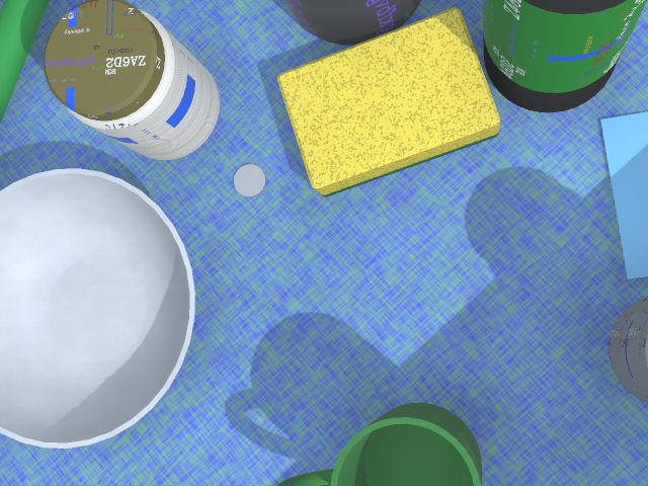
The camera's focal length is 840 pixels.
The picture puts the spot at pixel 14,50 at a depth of 0.53 m.
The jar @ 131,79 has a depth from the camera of 0.43 m.
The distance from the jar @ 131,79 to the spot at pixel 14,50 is 0.15 m.
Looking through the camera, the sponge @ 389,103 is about 0.47 m away.
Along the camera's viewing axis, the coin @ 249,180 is 0.51 m out.
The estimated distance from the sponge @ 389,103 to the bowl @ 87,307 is 0.22 m.
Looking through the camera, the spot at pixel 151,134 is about 0.47 m away.
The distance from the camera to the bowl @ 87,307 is 0.52 m.
